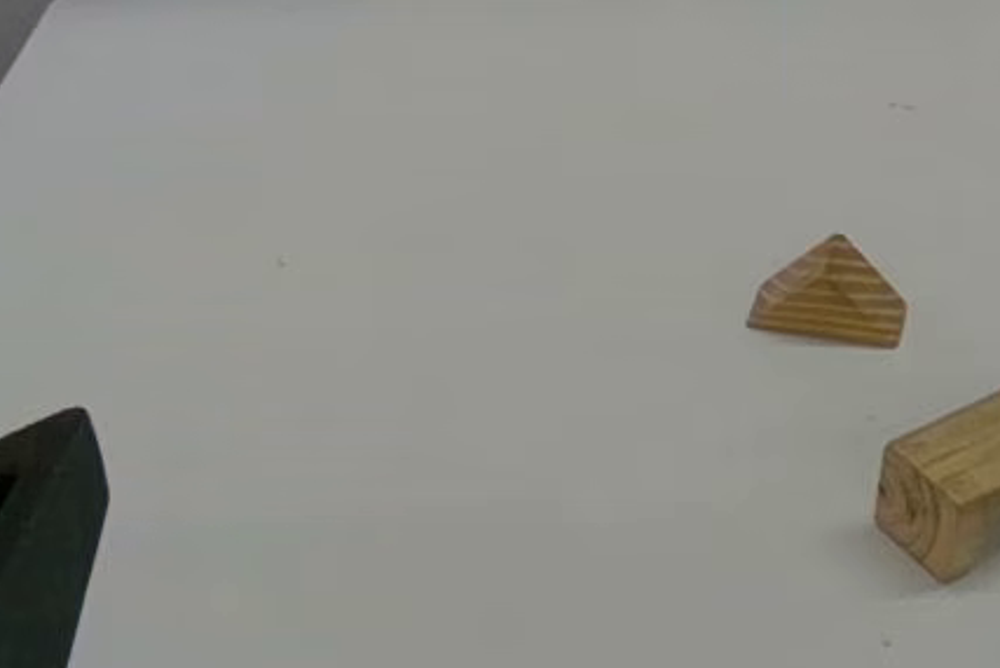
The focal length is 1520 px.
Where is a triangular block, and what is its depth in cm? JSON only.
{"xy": [832, 291], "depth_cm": 48.0}
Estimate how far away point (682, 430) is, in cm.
44.8
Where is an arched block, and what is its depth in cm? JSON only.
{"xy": [998, 472], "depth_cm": 38.6}
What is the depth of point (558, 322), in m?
0.491
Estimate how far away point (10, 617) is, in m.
0.099
